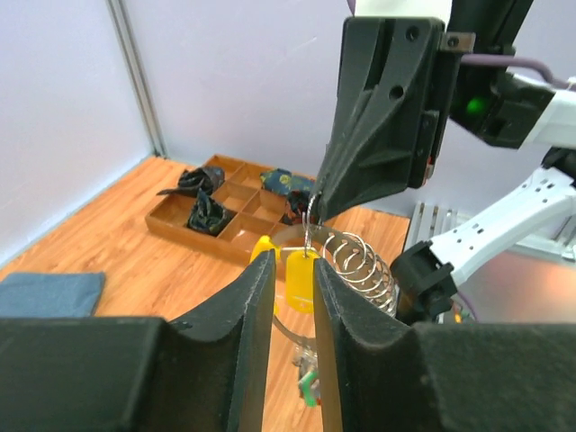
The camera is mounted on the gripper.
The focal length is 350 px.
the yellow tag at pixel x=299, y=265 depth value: 0.18 metres
